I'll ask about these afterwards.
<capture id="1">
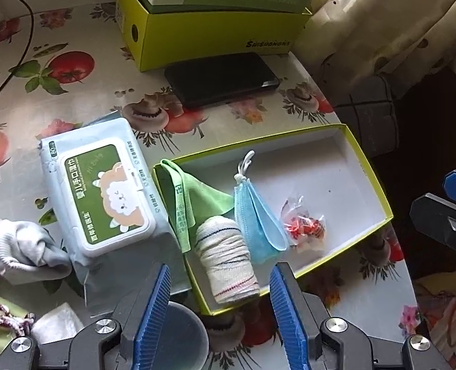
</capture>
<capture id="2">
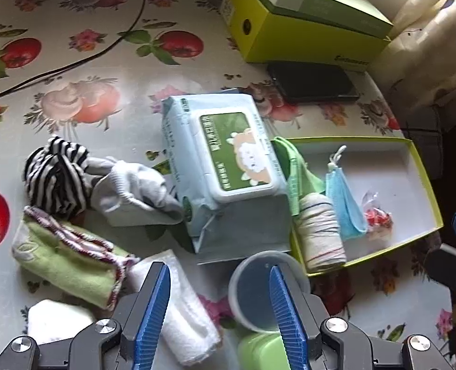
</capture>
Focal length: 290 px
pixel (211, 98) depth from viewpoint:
0.29 m.
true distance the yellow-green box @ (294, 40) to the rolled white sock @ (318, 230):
0.29 m.
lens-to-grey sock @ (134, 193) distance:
0.24 m.
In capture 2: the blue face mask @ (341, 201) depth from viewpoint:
0.32 m.
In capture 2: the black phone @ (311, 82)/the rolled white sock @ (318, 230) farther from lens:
The black phone.
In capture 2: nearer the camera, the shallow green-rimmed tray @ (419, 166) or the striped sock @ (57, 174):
The striped sock.
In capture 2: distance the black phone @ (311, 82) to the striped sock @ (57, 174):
0.38 m.
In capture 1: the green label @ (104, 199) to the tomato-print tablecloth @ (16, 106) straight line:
0.22 m.
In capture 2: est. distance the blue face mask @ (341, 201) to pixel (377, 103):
0.28 m.
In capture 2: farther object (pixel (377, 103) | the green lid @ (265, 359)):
Pixel (377, 103).
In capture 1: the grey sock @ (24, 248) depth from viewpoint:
0.19 m.
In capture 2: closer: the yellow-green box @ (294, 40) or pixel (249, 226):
Pixel (249, 226).
